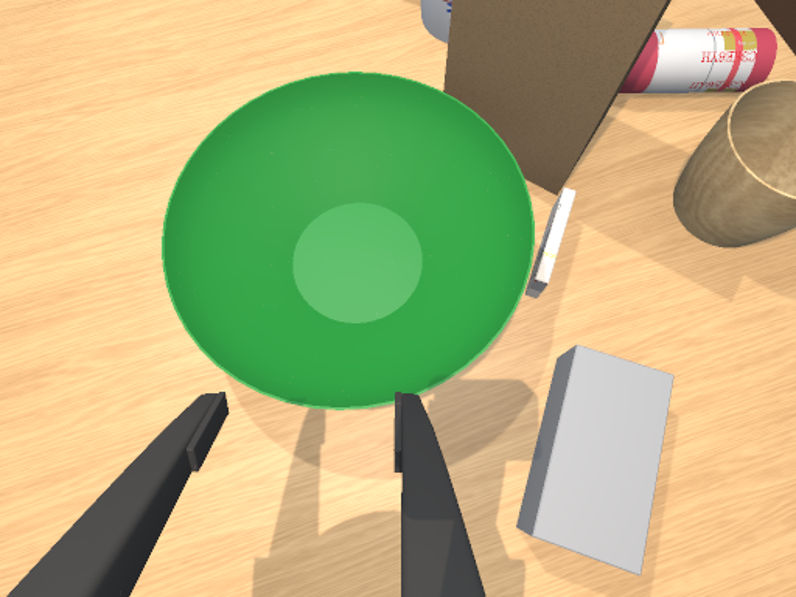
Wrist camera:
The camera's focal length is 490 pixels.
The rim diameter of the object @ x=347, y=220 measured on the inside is 8.9 in.
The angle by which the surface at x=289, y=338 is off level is 39°.
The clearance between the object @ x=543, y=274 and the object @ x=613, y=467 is 1.8 in.
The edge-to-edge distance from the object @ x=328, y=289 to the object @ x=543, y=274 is 1.1 in.
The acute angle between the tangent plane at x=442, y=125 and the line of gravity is 40°.
